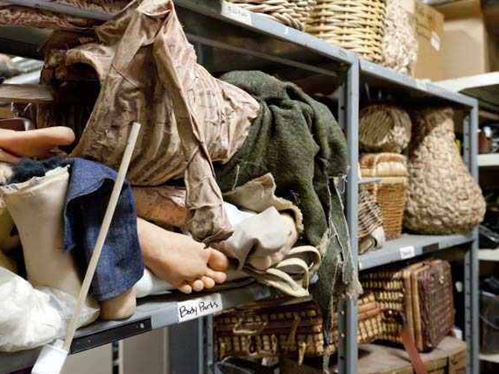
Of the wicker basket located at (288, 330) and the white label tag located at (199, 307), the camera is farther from the wicker basket.
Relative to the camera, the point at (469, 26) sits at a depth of 2.90 m.
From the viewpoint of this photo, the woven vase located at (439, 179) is 2.58 m away.
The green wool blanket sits 1.62 m from the camera.
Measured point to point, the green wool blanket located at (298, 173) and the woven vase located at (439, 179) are 1.12 m apart.
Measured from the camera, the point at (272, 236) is 1.52 m away.
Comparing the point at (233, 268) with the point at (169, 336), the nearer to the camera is the point at (233, 268).
